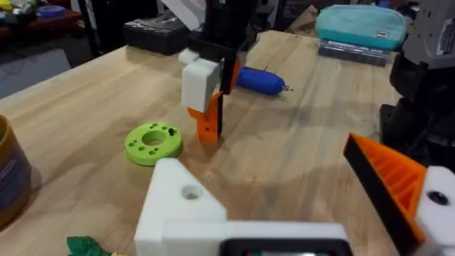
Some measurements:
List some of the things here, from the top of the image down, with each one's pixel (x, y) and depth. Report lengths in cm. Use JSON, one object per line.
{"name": "blue tape roll", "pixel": [50, 11], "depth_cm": 133.0}
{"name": "teal pencil case", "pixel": [374, 26], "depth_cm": 70.3}
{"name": "black case", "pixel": [166, 34], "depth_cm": 69.6}
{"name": "blue screwdriver", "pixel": [264, 82], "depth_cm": 54.7}
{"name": "green round disc", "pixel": [147, 144], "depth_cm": 42.1}

